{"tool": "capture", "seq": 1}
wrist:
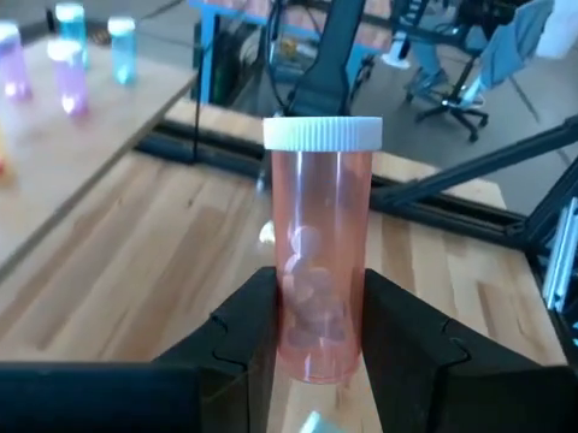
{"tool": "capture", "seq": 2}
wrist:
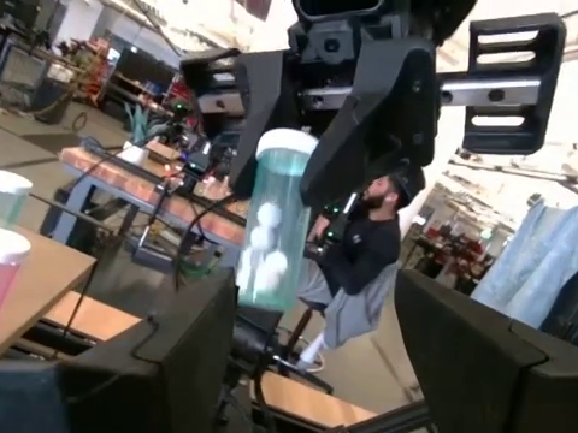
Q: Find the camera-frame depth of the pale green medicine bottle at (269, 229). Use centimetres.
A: 14.1
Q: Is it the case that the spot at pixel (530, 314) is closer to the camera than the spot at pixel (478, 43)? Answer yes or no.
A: No
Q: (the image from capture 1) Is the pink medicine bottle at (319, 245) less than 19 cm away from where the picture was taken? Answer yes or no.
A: Yes
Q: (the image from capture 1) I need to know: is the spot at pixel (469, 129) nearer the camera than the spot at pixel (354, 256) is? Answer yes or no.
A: No
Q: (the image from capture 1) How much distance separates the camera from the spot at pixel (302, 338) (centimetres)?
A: 9.2
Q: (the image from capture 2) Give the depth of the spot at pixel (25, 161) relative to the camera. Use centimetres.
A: 325.0
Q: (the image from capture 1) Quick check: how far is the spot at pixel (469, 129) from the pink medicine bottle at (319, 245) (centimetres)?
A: 311.2
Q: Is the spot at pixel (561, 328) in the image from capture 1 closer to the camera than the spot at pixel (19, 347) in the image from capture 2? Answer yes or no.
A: No
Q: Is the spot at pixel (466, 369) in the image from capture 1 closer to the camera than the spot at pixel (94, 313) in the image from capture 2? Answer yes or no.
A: Yes
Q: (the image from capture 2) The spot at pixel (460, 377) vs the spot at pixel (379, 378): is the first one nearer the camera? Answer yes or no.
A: Yes
